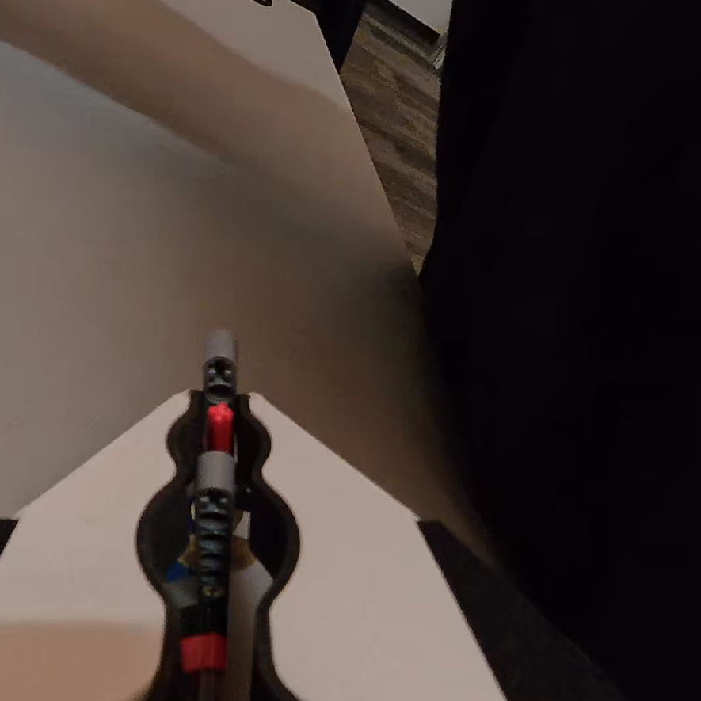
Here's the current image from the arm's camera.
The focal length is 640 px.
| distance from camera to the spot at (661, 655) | 20.9 centimeters |
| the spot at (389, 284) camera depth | 35.7 centimeters |
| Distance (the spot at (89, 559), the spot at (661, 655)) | 19.7 centimeters |
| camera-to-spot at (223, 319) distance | 25.1 centimeters |
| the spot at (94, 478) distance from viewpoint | 9.7 centimeters |
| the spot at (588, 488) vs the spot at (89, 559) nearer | the spot at (89, 559) |
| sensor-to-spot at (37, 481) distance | 15.6 centimeters |
